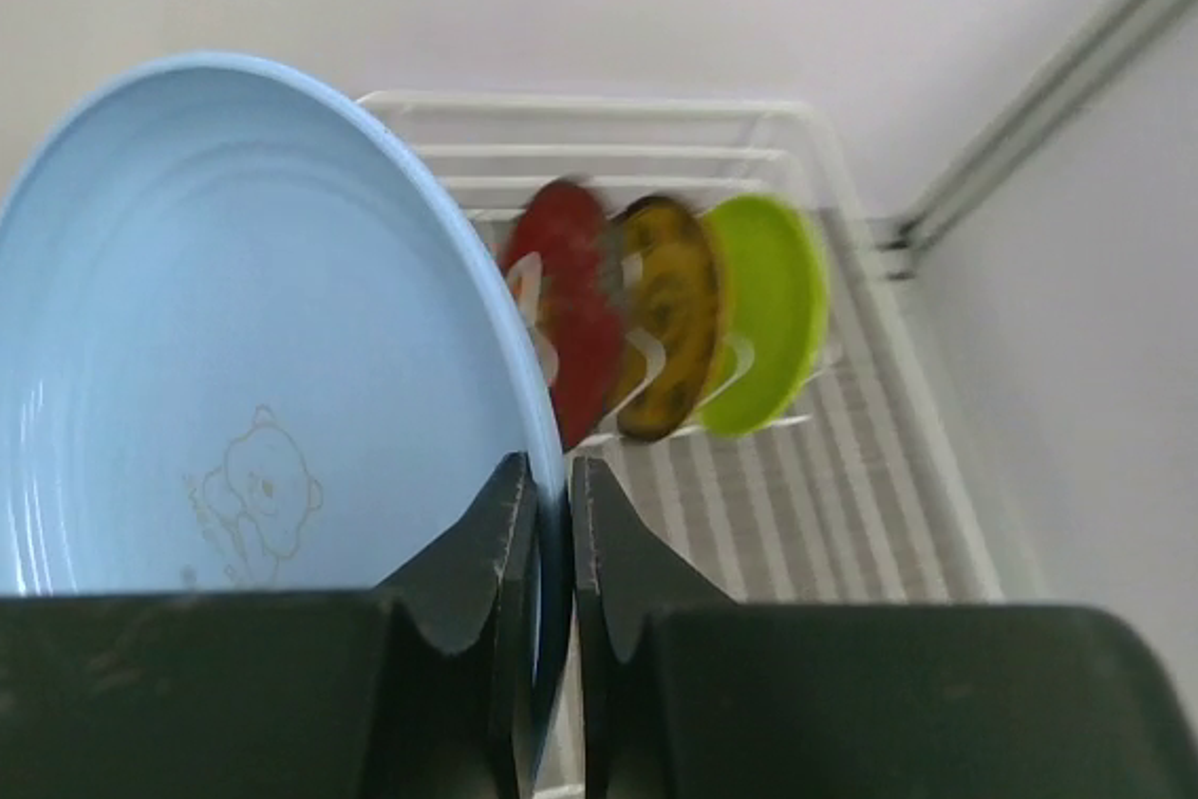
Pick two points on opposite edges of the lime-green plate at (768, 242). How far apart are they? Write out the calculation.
True span ~ 14.1 cm
Opposite edges: (761, 426), (769, 196)
Span in the image = sqrt((769 - 761)**2 + (426 - 196)**2) = 230 px
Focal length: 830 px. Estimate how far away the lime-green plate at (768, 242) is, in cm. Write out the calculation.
Depth = focal length * true span / span in the image = 830 * 14.1 / 230 = 50.9 cm
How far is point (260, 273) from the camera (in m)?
0.187
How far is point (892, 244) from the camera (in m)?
0.704
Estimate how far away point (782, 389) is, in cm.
46.4
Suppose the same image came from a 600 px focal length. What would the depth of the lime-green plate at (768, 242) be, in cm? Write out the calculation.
Depth = focal length * true span / span in the image = 600 * 14.1 / 230 = 36.8 cm
